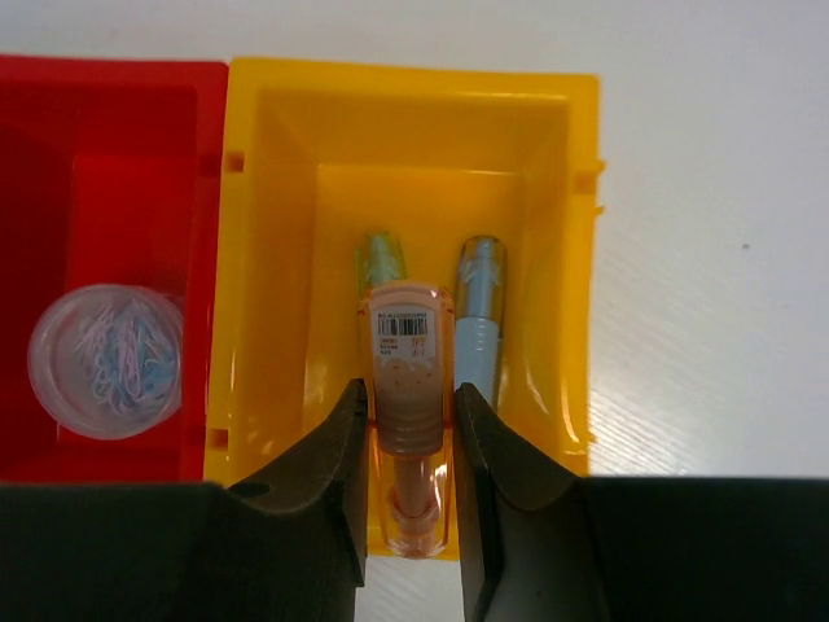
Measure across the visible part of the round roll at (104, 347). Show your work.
Physical size ≈ 5.9 cm
Edges: (103, 440), (106, 284)
Apparent size = √((106 − 103)² + (440 − 284)²) = 156 px
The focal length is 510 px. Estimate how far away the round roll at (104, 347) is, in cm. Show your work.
Depth = focal length × physical size ÷ apparent size = 510 × 5.9 ÷ 156 = 19.3 cm
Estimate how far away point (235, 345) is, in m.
0.159
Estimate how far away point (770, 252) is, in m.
0.224
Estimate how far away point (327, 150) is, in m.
0.211
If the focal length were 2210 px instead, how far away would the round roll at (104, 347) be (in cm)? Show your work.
Depth = focal length × physical size ÷ apparent size = 2210 × 5.9 ÷ 156 = 83.6 cm
